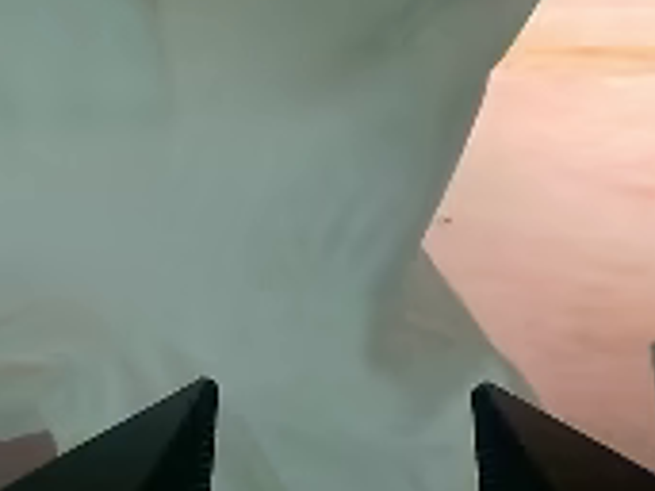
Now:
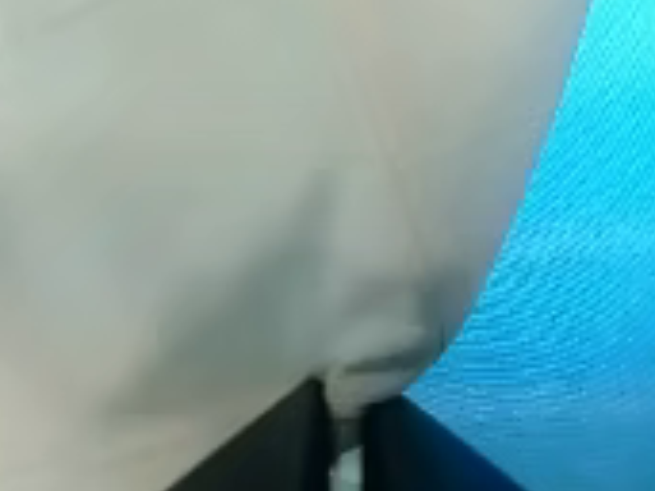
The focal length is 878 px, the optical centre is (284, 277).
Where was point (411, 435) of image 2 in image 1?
on the gripper
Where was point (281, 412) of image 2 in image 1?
on the gripper
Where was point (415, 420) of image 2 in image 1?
on the gripper
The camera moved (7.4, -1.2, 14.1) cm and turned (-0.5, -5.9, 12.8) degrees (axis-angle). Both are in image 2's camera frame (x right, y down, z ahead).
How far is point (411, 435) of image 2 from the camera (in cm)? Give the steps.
Same point in image 1: it moves with the camera, so can't triangulate
Depth ≈ 13.4 cm
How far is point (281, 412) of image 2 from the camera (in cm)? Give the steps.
Same point in image 1: it moves with the camera, so can't triangulate
Depth ≈ 14.6 cm
